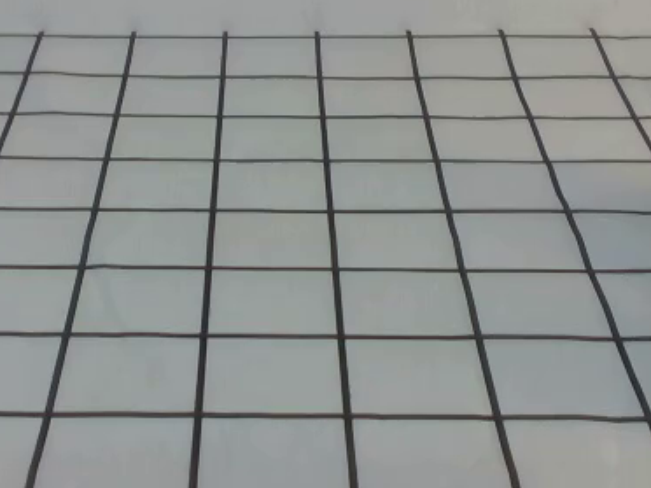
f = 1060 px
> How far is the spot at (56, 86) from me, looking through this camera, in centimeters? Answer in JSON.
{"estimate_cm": 59.3}
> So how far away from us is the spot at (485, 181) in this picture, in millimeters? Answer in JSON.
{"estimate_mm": 526}
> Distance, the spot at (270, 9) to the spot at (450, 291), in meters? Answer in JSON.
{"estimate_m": 0.269}
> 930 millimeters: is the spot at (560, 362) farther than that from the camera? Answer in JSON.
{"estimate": false}
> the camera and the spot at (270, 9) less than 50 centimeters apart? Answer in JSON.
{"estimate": false}
